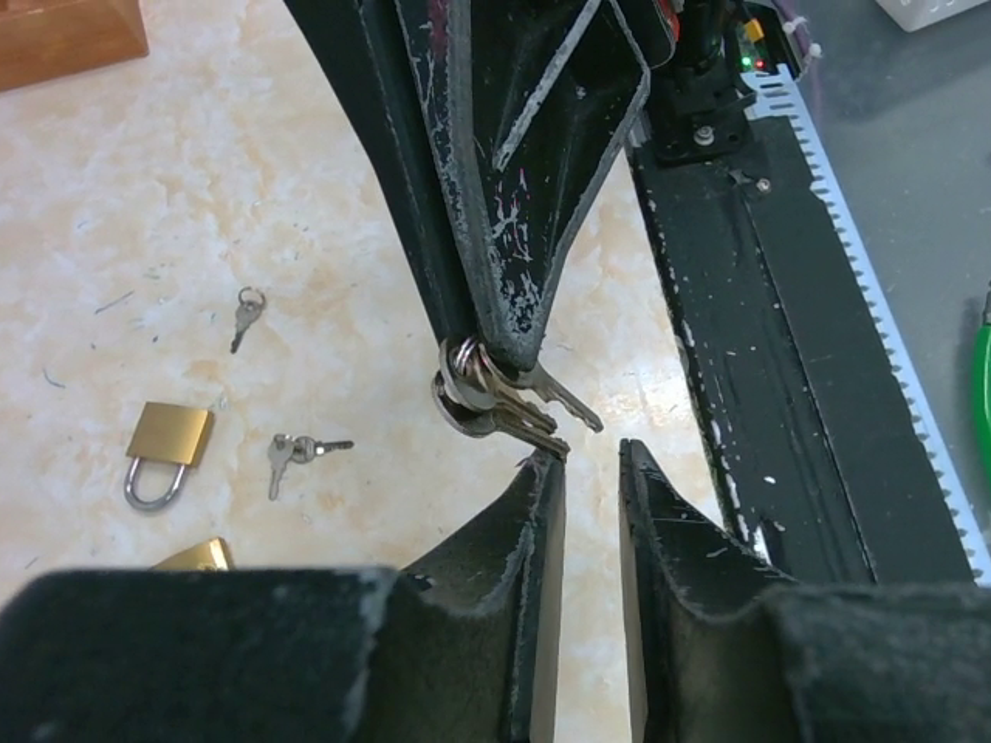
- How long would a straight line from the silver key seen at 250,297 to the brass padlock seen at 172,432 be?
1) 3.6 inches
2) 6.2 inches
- 1
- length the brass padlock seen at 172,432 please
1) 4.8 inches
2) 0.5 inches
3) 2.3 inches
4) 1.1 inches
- 3
